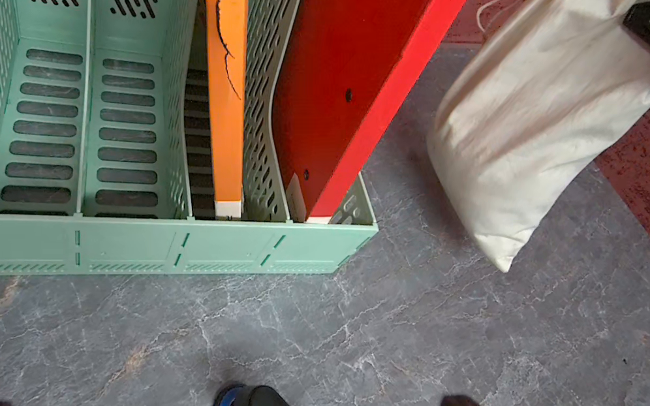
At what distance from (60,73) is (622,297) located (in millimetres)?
708

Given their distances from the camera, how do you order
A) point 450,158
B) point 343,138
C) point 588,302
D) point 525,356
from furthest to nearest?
point 588,302, point 525,356, point 450,158, point 343,138

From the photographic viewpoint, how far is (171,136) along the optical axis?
0.412 m

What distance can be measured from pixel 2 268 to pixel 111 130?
0.165 meters

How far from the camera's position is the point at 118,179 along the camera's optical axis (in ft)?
1.285

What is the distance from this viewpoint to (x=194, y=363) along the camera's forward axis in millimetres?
354

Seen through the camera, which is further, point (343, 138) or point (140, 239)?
point (140, 239)

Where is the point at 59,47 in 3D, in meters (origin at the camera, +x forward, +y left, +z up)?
(0.425, 0.292, 0.160)

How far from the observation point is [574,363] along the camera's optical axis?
547mm

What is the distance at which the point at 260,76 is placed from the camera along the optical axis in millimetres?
413

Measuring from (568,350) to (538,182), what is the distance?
213mm

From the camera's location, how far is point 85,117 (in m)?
0.312

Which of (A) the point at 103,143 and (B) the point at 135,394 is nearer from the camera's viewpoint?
(B) the point at 135,394

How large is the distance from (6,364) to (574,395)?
53.2cm

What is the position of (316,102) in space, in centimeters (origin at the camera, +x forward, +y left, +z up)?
(32.6, 0.9, 7.0)

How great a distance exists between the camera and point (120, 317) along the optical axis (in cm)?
34.1

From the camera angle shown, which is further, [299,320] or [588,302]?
[588,302]

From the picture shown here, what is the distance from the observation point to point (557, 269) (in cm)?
61.2

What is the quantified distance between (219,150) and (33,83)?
0.273m

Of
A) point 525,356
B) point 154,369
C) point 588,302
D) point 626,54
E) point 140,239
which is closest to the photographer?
point 140,239

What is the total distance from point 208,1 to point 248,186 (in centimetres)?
26.7

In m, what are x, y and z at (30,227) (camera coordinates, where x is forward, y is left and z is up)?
(0.265, 0.200, -0.017)

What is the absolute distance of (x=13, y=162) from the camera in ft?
1.144
